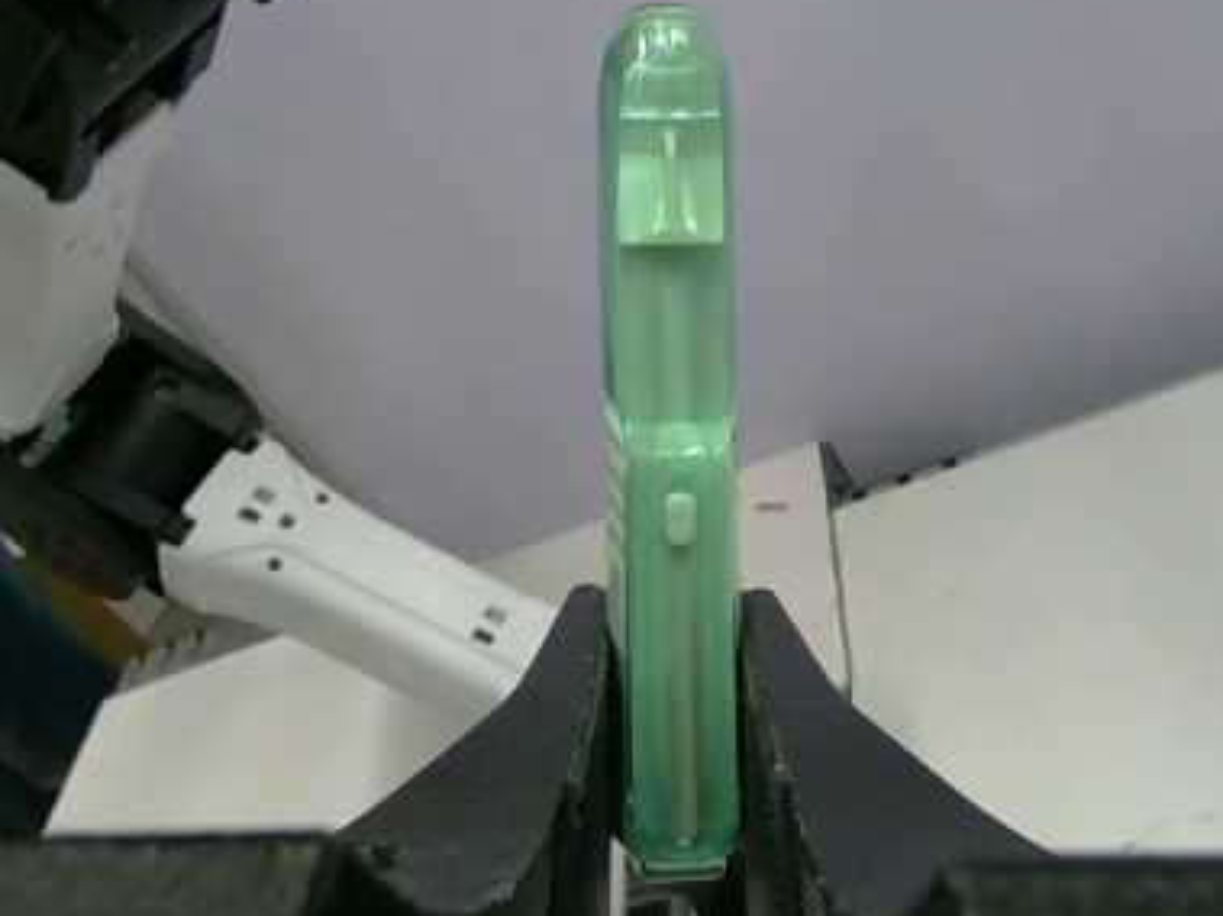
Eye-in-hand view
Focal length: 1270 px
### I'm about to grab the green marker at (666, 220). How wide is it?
1.1 cm

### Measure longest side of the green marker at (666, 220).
7.8 cm

